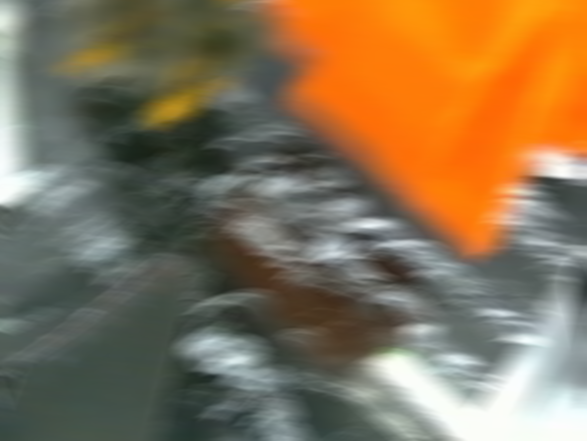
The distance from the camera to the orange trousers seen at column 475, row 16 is 0.383m.
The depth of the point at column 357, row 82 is 0.483m.
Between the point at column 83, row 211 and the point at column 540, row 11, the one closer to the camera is the point at column 540, row 11.
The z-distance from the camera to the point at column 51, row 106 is 0.599m.
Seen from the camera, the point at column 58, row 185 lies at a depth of 0.559m.
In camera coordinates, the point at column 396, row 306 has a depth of 0.554m.
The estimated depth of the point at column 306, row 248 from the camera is 0.568m.
